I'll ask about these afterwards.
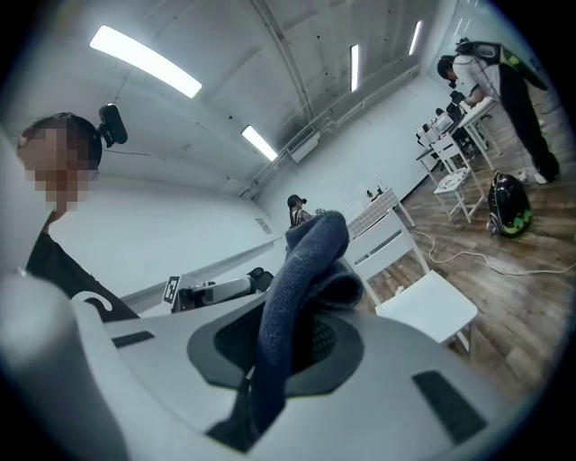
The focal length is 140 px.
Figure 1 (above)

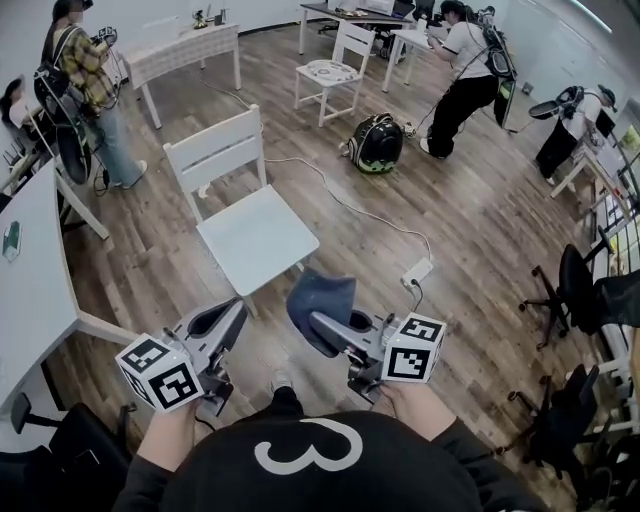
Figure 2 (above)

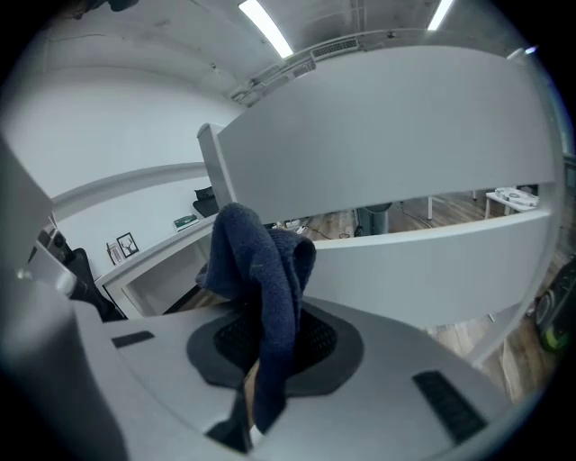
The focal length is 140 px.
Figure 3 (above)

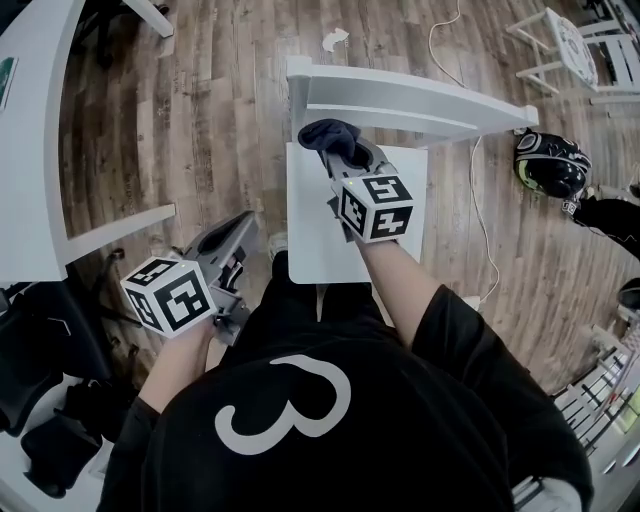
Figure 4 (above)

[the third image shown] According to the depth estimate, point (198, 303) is 1.22 m from the camera.
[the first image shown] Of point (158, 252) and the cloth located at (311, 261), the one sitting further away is point (158, 252).
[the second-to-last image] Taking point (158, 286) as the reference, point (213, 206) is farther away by 0.49 m.
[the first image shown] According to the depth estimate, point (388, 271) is 1.40 m from the camera.
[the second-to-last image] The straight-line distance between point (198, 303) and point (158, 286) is 0.45 m.
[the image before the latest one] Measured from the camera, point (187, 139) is 1.37 m away.
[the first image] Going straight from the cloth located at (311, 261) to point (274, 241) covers 3.69 m.
